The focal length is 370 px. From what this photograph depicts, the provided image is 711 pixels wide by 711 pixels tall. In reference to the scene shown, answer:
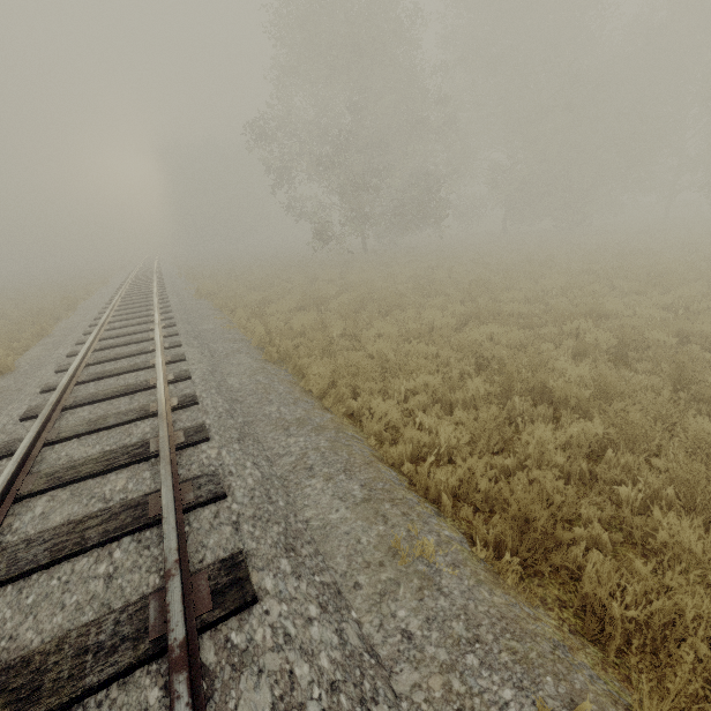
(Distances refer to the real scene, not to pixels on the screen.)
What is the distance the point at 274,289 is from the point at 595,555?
15.4 meters

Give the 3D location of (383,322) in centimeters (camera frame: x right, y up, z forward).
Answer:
(79, 93, 1041)

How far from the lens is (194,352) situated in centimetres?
825

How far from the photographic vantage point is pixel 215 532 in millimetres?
3229

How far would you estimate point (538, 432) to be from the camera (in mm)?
4339

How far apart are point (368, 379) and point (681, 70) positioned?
3383cm

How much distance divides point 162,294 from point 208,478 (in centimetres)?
1555

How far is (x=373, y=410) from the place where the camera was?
5719mm

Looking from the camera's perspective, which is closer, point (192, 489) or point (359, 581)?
point (359, 581)

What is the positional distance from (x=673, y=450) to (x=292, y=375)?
5.87 metres

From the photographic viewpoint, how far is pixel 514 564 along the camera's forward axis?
3074 mm

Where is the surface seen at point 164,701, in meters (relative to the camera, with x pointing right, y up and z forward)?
(-1.07, -1.94, 2.10)

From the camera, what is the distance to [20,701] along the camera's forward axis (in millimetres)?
2108

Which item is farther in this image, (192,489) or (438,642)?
(192,489)

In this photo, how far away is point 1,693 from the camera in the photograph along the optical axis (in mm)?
2156

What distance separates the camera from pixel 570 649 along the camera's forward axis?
248 cm

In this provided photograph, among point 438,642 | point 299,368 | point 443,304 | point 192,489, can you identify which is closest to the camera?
point 438,642

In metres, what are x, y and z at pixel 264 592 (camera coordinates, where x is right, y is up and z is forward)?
(-0.65, -1.69, 2.66)

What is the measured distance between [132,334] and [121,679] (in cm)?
979

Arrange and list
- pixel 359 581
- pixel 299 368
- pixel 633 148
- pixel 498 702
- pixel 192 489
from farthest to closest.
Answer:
pixel 633 148 → pixel 299 368 → pixel 192 489 → pixel 359 581 → pixel 498 702

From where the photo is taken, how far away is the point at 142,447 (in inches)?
179

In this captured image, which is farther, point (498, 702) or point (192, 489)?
point (192, 489)

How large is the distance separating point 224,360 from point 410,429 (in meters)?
4.80
